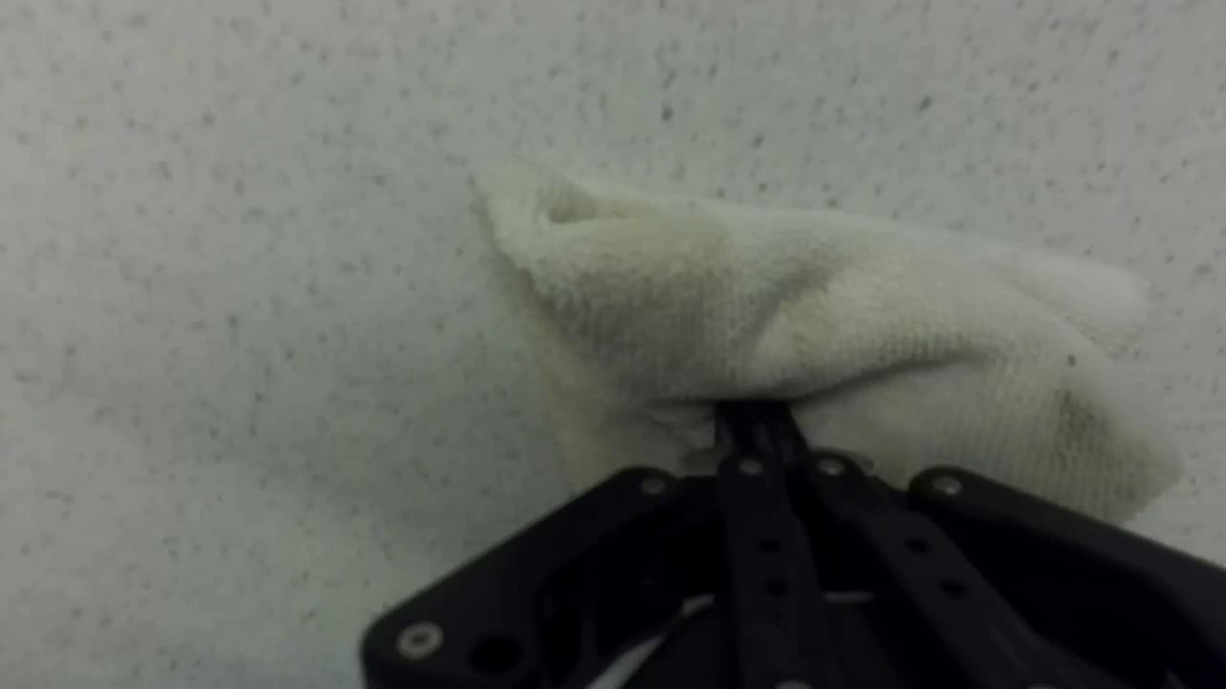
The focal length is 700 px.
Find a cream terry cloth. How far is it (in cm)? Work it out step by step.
Location: (934, 338)
Edge pixels: (525, 323), (1111, 359)
Apparent span = sqrt((1111 - 525)^2 + (359 - 323)^2) = 587 px
Real span ≈ 12.7 cm
Depth = focal length * real span / apparent span = 700 * 12.7 / 587 = 15.1 cm
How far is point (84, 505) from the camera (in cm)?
17.1
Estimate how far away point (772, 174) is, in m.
0.15
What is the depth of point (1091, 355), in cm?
14.9
